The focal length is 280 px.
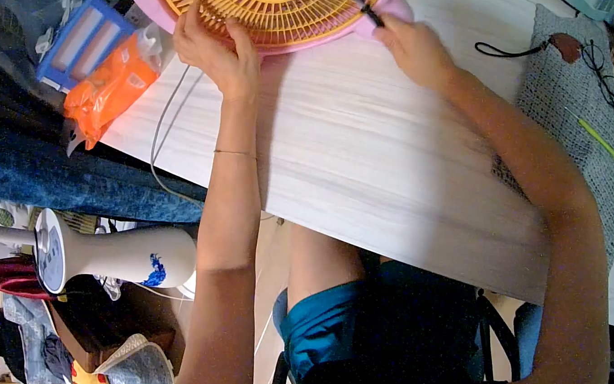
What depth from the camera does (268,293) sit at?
114.4 centimetres

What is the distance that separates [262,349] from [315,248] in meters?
0.841

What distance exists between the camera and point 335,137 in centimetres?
34.0

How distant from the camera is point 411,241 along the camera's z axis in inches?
11.67

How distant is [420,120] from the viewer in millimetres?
317

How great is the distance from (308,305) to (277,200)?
1.000 feet

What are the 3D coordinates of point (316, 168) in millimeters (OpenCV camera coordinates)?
(11, -29, 338)

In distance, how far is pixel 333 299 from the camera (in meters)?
0.521

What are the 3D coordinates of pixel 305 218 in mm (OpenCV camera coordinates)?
(-2, 32, 332)

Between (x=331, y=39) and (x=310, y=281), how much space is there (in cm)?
45.2

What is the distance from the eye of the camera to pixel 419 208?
0.987ft

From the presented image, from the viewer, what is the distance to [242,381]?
0.726 ft

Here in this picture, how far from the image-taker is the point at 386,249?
0.302 metres

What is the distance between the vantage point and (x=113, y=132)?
48.5cm

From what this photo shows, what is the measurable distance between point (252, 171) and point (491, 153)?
0.292 meters

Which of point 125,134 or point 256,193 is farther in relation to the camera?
point 125,134

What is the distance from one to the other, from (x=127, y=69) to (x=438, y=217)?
565 mm

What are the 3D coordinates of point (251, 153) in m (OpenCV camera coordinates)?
(-0.065, -0.046, 0.322)

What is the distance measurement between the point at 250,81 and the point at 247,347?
0.301m
